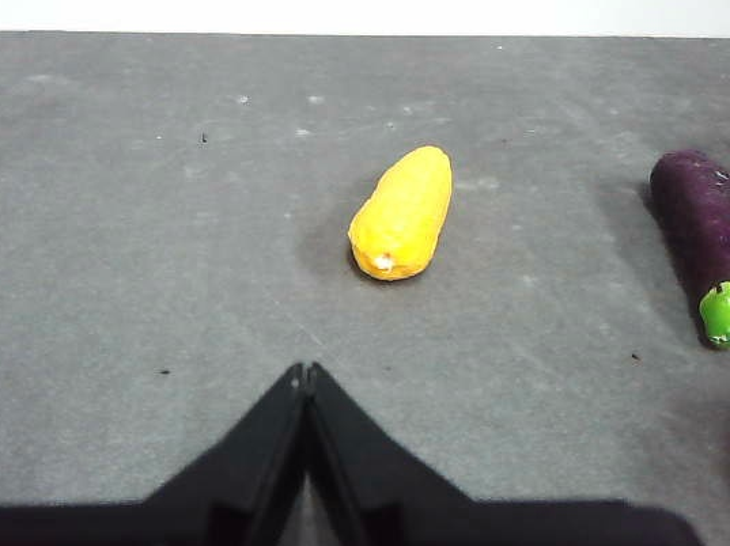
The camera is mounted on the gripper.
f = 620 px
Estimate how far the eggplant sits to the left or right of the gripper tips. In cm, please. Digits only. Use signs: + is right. +21.4
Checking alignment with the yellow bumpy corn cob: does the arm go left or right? right
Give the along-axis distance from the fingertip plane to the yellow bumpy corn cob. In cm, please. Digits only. 20.2
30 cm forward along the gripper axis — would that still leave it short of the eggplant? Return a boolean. False
